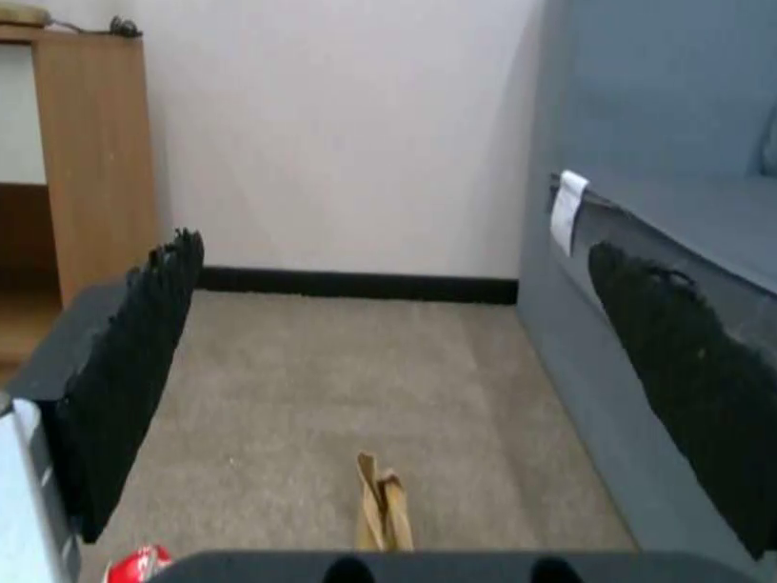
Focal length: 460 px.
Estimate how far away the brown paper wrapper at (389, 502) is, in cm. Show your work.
True size ≈ 5.3 cm
Edge pixels: (360, 502), (406, 502)
Apparent size = 406 − 360 = 46 px
Depth = focal length × true size / apparent size = 460 × 5.3 / 46 = 53.0 cm
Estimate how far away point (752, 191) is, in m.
0.680
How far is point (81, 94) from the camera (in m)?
0.735
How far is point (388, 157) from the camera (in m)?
1.061
